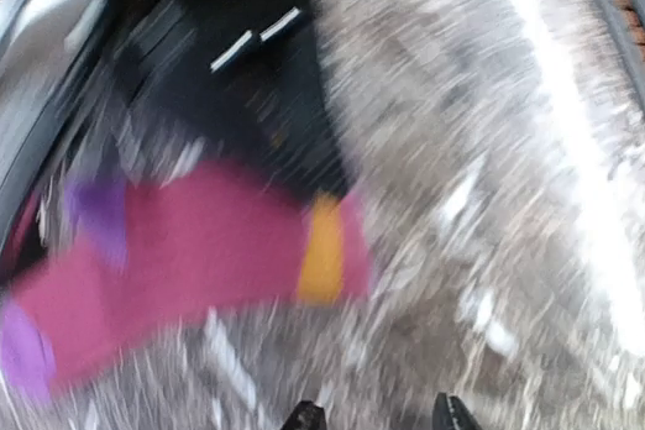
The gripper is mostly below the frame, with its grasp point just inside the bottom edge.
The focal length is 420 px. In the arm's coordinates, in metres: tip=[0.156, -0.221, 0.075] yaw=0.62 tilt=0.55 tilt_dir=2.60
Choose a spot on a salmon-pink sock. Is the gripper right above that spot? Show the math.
Salmon-pink sock: at (162, 255)
Spot straight below the gripper: (420, 342)
Gap right in the picture: about -0.124 m
Gap up in the picture: about 0.032 m
Picture right, in the arm's axes = (cos(yaw), sin(yaw)) = (cos(0.62), sin(0.62)) = (0.814, 0.581)
Picture up, in the arm's axes = (-sin(yaw), cos(yaw)) = (-0.581, 0.814)
Move = gap right * picture right + gap up * picture up = -0.124 * (0.814, 0.581) + 0.032 * (-0.581, 0.814) = (-0.120, -0.046) m
Goal = tip + move = (0.156, -0.221) + (-0.120, -0.046) = (0.036, -0.267) m
Length of the move = sqrt((-0.120)^2 + (-0.046)^2) = 0.129 m
Lined up (within 0.02 m)? 0.129 >= 0.02, so no
